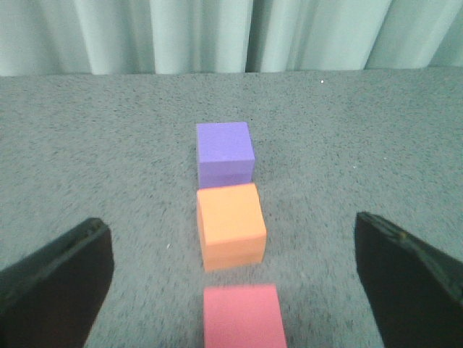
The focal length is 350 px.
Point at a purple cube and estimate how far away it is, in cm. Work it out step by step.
Location: (226, 159)
Edge pixels: (196, 156), (253, 153)
Size in the image = √((253 − 196)² + (156 − 153)²) = 57 px
Real size ≈ 6.0 cm
Distance from the camera = focal length × real size / size in the image = 350 × 6.0 / 57 = 36.8 cm
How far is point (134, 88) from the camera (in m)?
0.526
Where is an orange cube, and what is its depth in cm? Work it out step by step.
Location: (232, 228)
Edge pixels: (226, 186), (237, 265)
Size in the image = √((237 − 226)² + (265 − 186)²) = 80 px
Real size ≈ 7.8 cm
Distance from the camera = focal length × real size / size in the image = 350 × 7.8 / 80 = 34.1 cm
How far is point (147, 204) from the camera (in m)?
0.399
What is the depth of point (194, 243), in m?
0.371
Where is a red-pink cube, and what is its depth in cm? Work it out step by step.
Location: (241, 315)
Edge pixels: (204, 318), (281, 315)
Size in the image = √((281 − 204)² + (318 − 315)²) = 77 px
Real size ≈ 5.8 cm
Distance from the camera = focal length × real size / size in the image = 350 × 5.8 / 77 = 26.4 cm
